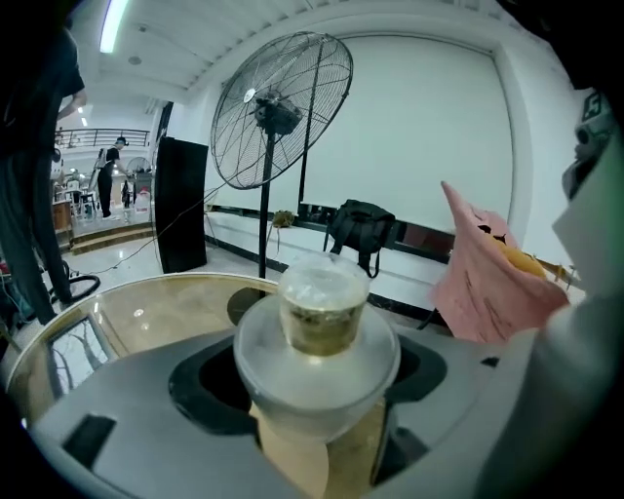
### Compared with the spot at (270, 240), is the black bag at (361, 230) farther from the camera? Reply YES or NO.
NO.

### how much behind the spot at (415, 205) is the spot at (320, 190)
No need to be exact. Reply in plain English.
The gap is 32 centimetres.

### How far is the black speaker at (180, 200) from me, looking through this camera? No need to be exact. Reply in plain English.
It's about 92 centimetres away.

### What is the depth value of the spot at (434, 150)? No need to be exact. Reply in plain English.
79 centimetres, roughly.

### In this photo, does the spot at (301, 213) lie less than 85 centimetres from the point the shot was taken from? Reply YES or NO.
NO.

